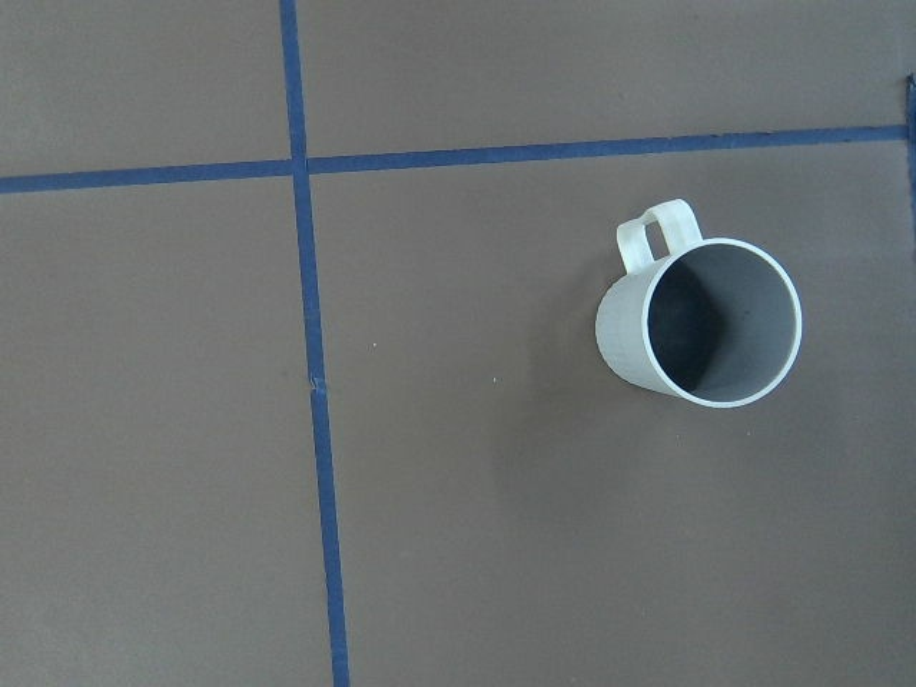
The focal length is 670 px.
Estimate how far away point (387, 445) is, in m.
0.413
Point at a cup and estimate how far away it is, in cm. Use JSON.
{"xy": [697, 325], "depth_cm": 42.3}
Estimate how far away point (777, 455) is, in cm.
43.1
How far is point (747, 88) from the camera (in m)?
0.429
